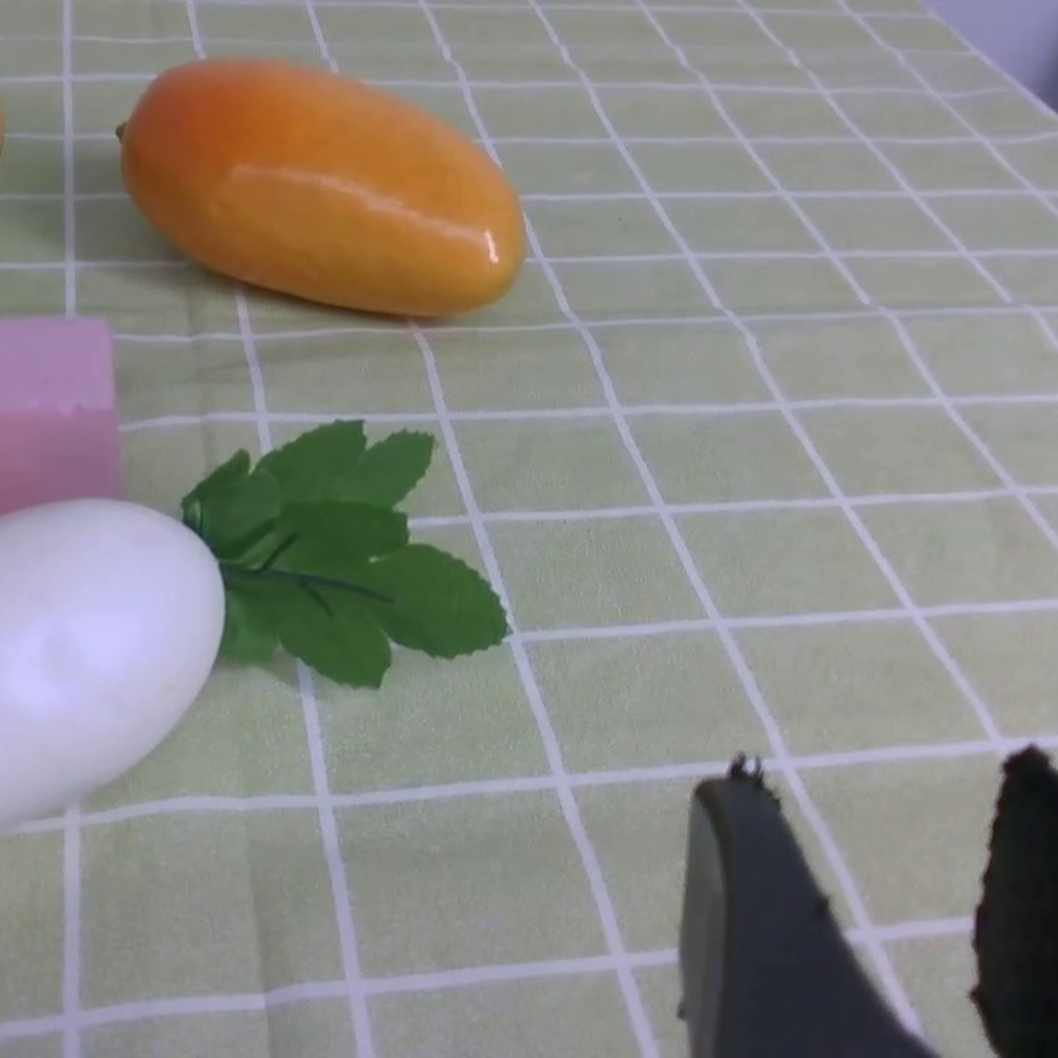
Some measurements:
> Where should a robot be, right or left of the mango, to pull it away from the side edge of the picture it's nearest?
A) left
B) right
B)
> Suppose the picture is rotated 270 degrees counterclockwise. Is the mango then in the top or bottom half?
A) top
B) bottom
A)
